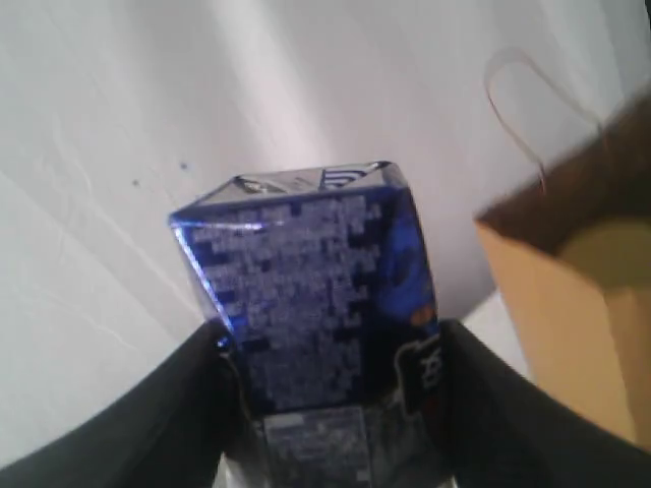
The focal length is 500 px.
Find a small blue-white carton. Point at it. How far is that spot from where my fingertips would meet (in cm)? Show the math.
Where the fingertips would meet: pixel (330, 354), depth ≈ 12.0 cm
Small blue-white carton: pixel (304, 264), depth ≈ 8.5 cm
Ahead = object depth − fingertip depth = 8.5 − 12.0 = -3.5 cm
Right of the fingertips ≈ -0.5 cm
Down from the fingertips ≈ -2.4 cm
Distance = √(ahead² + right² + down²) = √((-3.5)² + (-0.5)² + (-2.4)²) = 4.3 cm
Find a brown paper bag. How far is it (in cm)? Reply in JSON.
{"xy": [570, 295], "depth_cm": 33.4}
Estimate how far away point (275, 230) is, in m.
0.084
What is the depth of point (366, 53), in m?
0.591
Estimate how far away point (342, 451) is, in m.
0.094
